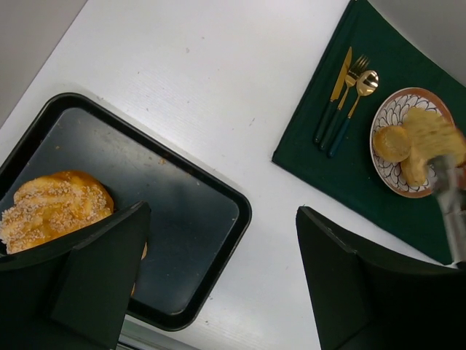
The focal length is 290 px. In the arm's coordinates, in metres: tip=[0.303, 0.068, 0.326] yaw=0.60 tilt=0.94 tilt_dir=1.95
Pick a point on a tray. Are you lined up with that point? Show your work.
Tray: at (199, 216)
Going straight down, the gripper lands at: (173, 192)
Error right in the image ≈ 0.042 m
Error up in the image ≈ -0.040 m
Image right, in the arm's axes = (cos(yaw), sin(yaw)) = (cos(0.60), sin(0.60)) = (0.825, 0.565)
Image up, in the arm's axes = (-sin(yaw), cos(yaw)) = (-0.565, 0.825)
Move = error right * image right + error up * image up = 0.042 * (0.825, 0.565) + (-0.040) * (-0.565, 0.825) = (0.057, -0.009) m
Target = tip + move = (0.303, 0.068) + (0.057, -0.009) = (0.360, 0.059) m
Length of the move = sqrt(0.057^2 + (-0.009)^2) = 0.058 m
Lined up (within 0.02 m)? 0.058 >= 0.02, so no
